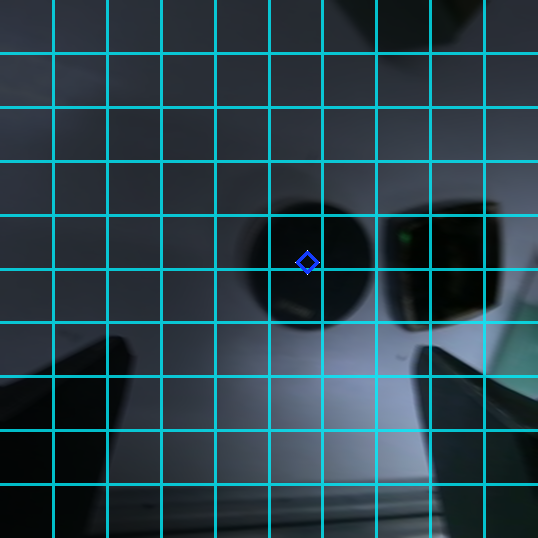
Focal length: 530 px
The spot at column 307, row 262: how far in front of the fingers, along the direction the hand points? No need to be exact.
Around 83 mm.
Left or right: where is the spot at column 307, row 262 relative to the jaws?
Right.
